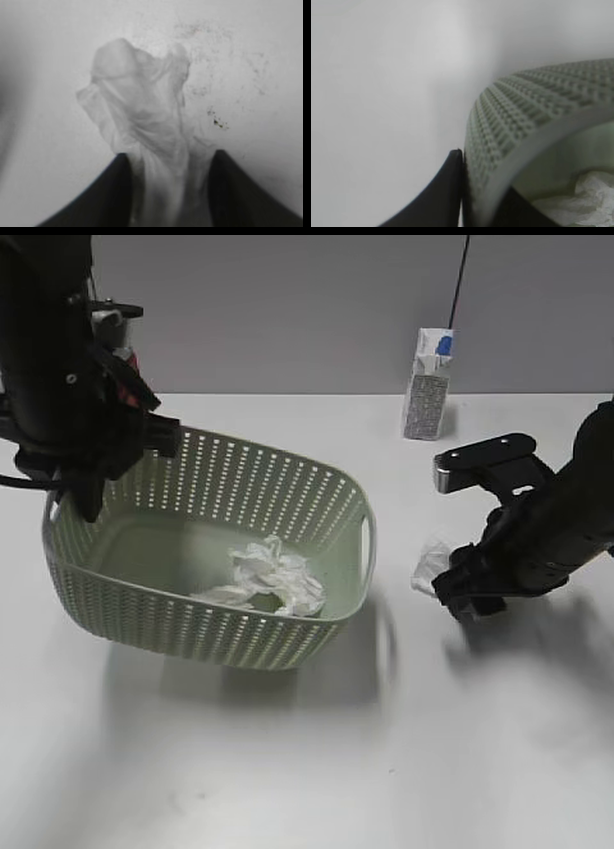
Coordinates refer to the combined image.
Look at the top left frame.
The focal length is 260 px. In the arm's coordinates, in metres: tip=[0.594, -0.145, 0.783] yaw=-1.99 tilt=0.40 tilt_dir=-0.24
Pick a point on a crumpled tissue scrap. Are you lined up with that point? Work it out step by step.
Crumpled tissue scrap: pixel (144, 134)
Going straight down, the gripper lands at: (171, 175)
Offset right in the image ≈ -0.010 m
Offset up in the image ≈ 0.021 m
Image right, in the arm's axes = (cos(yaw), sin(yaw)) = (cos(-1.99), sin(-1.99)) = (-0.407, -0.913)
Image up, in the arm's axes = (-sin(yaw), cos(yaw)) = (0.913, -0.407)
Move = offset right * image right + offset up * image up = -0.010 * (-0.407, -0.913) + 0.021 * (0.913, -0.407) = (0.023, 0.001) m
Goal = tip + move = (0.594, -0.145) + (0.023, 0.001) = (0.617, -0.144) m
Distance to move = sqrt(0.023^2 + 0.001^2) = 0.023 m
Lined up (within 0.02 m)? 0.023 >= 0.02, so no
